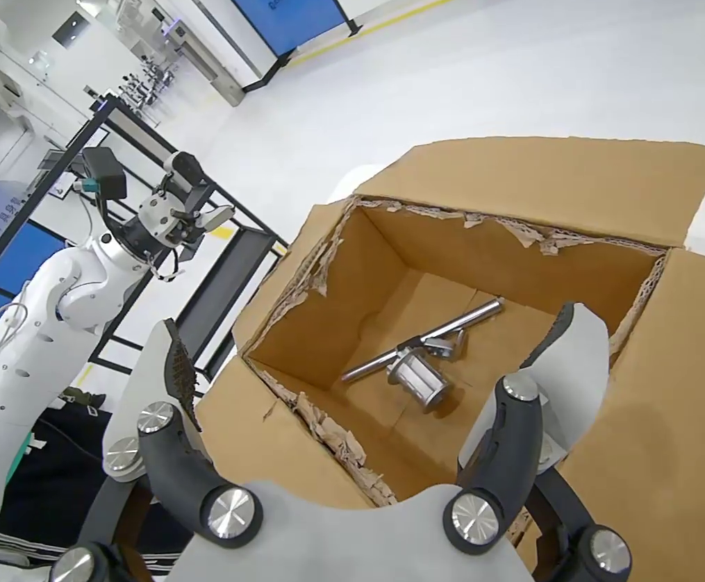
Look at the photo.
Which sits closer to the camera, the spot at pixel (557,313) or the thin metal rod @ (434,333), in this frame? Of the spot at pixel (557,313) and the thin metal rod @ (434,333), the lower depth value goes to the spot at pixel (557,313).
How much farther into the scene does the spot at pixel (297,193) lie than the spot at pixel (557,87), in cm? Relative to the spot at pixel (557,87), the spot at pixel (297,193) is further back by 93.9 cm.
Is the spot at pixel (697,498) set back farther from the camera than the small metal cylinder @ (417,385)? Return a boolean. False
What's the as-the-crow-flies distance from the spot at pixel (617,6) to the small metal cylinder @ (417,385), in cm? Between the spot at pixel (617,6) and the small metal cylinder @ (417,385), the distance is 214.8 cm.
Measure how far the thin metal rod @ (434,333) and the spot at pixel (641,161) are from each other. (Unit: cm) As the crow flies, the thin metal rod @ (434,333) to the spot at pixel (641,161) is 26.6 cm.
